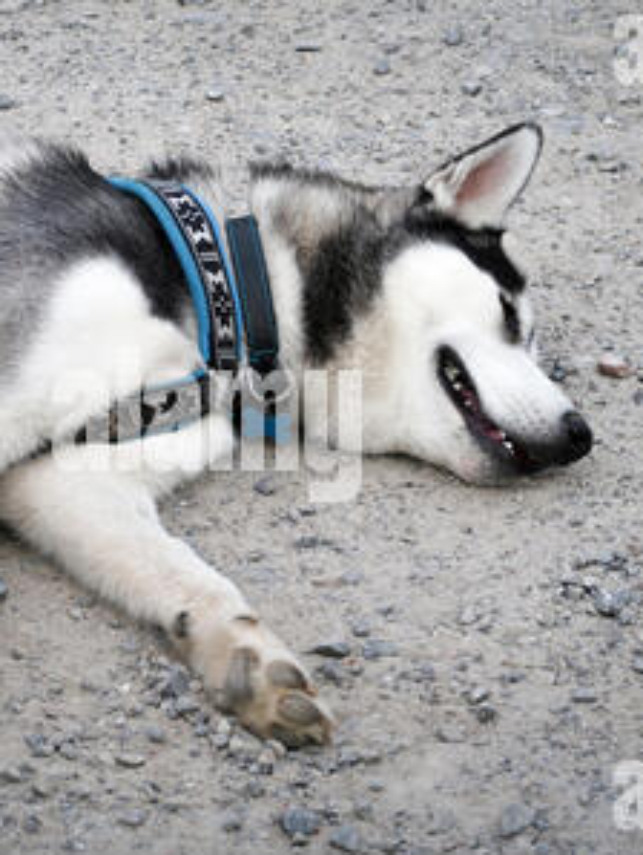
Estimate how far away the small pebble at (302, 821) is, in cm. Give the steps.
Edge pixels: (277, 822), (323, 822)
Real size: about 8.9 cm
Size in the image = 323 - 277 = 46 px
Focal length: about 1140 px
Distance = focal length * real size / size in the image = 1140 * 8.9 / 46 = 220.6 cm
